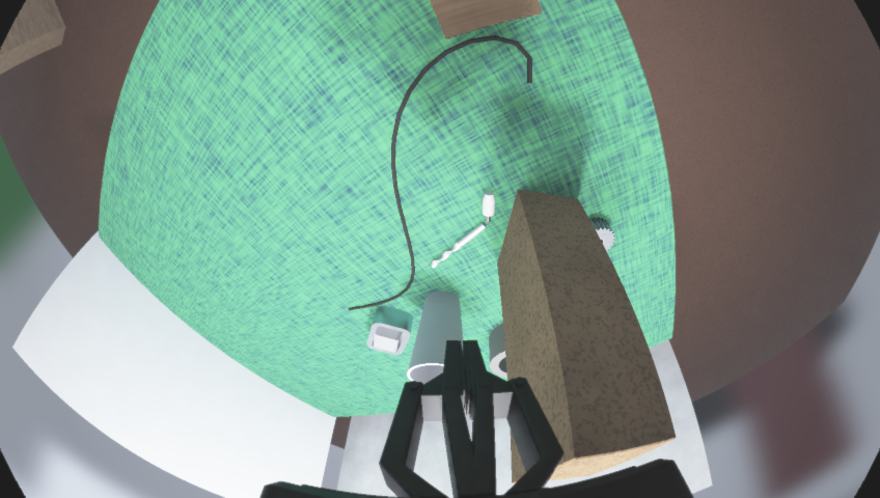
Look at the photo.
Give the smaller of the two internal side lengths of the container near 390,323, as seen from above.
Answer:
4.0 cm.
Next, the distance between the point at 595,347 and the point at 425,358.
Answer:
19.2 cm.
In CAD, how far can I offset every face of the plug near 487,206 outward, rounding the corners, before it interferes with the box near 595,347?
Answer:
1.8 cm.
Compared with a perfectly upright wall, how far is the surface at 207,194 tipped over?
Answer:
90 degrees.
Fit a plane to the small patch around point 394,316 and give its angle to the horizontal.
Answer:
90 degrees.
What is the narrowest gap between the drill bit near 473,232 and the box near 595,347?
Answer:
2.3 cm.
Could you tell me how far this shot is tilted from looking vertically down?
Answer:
40 degrees.
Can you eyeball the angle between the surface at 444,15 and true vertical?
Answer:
90 degrees.
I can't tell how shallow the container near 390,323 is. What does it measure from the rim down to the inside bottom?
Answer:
2.2 cm.
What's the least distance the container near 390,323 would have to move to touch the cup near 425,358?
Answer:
2.8 cm.
